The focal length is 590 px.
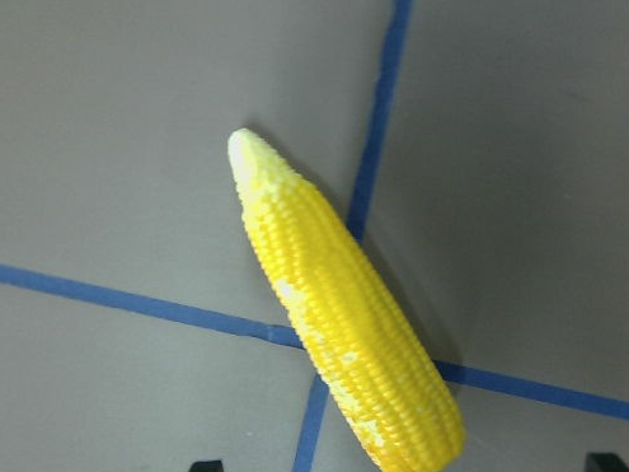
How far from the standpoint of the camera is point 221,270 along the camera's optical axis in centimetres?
31.2

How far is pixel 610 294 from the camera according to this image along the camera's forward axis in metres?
0.300

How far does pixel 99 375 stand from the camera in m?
0.322

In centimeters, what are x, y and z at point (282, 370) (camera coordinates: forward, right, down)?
(31.6, -1.7, 7.3)

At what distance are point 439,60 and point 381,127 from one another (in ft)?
0.142

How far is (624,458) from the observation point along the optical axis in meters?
0.309

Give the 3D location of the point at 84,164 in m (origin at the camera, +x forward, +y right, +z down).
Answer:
(0.310, -0.116, -0.036)

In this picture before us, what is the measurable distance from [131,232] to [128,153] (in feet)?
0.132

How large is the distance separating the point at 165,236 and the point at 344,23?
0.140 metres

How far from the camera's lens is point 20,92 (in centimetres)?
30.7

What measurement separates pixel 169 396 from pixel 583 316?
0.741 feet

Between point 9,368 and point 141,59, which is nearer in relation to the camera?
point 141,59

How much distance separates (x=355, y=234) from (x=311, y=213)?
0.143ft

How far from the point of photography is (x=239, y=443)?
0.322m

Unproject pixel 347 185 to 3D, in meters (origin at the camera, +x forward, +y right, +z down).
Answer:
(0.303, 0.017, -0.026)

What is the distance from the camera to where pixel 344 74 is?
297 millimetres

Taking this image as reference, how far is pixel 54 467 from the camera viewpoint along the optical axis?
0.330 meters

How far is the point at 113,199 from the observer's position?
1.019 feet

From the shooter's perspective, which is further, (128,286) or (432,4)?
(128,286)

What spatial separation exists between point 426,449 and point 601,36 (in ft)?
0.718

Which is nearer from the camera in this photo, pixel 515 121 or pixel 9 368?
pixel 515 121
